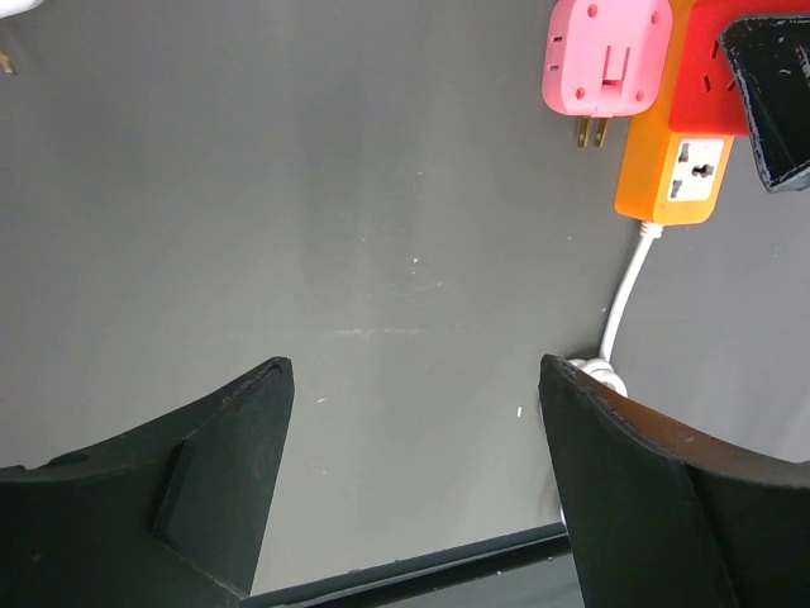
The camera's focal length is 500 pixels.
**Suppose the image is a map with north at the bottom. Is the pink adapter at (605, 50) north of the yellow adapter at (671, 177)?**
no

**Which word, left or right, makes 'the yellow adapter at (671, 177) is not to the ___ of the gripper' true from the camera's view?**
left

